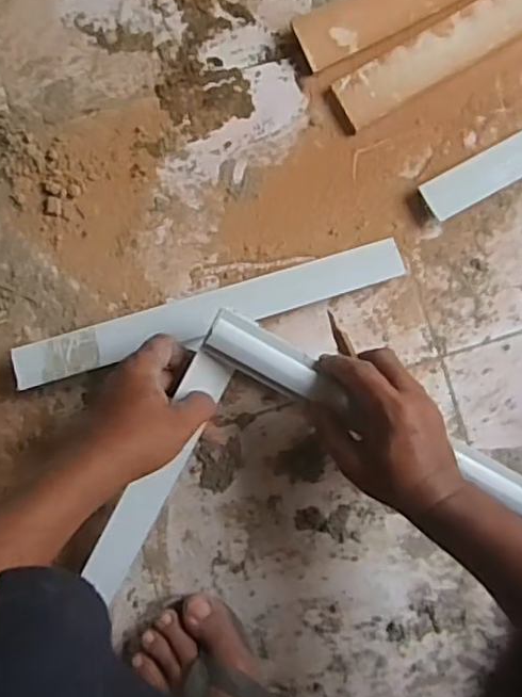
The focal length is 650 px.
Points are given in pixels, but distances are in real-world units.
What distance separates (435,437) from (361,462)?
56mm

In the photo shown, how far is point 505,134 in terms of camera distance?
1.949 feet

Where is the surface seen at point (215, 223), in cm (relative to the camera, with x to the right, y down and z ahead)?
(-4.0, -11.2, 58.8)

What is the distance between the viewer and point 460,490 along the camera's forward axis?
0.460 m

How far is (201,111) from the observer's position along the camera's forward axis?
594mm

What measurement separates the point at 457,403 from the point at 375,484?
15.9 cm

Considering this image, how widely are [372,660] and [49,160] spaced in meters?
0.527

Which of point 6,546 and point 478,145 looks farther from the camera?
point 478,145

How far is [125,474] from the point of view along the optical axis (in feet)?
1.433

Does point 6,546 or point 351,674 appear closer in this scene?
point 6,546

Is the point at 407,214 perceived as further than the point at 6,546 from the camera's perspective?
Yes

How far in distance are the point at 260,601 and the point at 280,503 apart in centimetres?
8.7

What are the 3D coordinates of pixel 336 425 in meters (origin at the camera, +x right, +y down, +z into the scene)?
(0.057, 0.059, 0.491)

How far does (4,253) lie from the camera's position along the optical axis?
0.589 metres

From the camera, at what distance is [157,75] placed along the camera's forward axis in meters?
0.597

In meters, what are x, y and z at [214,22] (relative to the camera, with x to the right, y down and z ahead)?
(-0.042, -0.297, 0.600)

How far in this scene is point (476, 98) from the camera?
0.595 meters

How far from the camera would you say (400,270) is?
583 mm

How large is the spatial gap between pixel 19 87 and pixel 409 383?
0.435m

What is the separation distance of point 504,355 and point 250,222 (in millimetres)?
261

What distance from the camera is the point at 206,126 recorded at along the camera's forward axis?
0.594 metres
